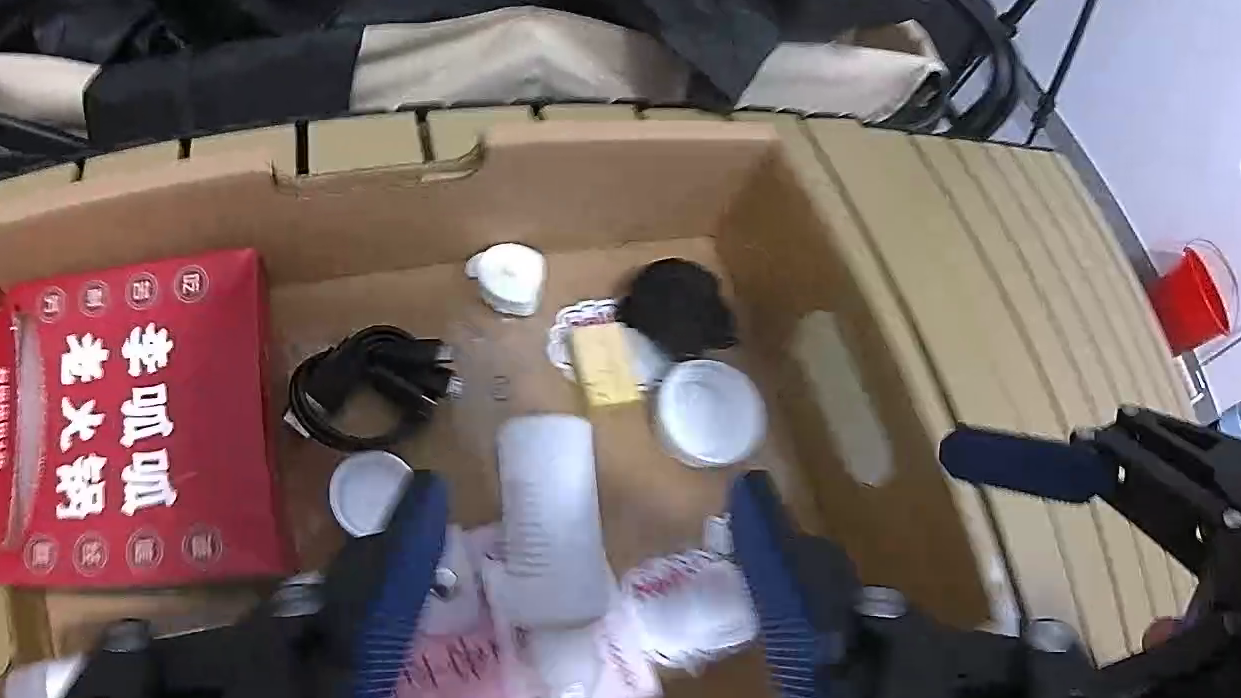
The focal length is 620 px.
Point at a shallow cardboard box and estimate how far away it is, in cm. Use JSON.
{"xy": [621, 169], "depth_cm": 22.3}
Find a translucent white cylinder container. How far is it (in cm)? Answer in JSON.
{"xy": [546, 519], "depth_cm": 18.1}
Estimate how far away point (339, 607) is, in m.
0.07
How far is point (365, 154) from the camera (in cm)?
25.7
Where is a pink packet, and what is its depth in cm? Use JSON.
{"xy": [491, 679], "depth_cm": 15.8}
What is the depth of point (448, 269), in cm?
23.6
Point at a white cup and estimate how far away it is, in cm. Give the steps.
Position in the image: (711, 414)
Endpoints: (710, 359), (710, 468)
Apparent span = 468 - 359 = 109 px
Actual span ≈ 4.2 cm
Distance from the camera = focal length * actual span / apparent span = 620 * 4.2 / 109 = 23.9 cm
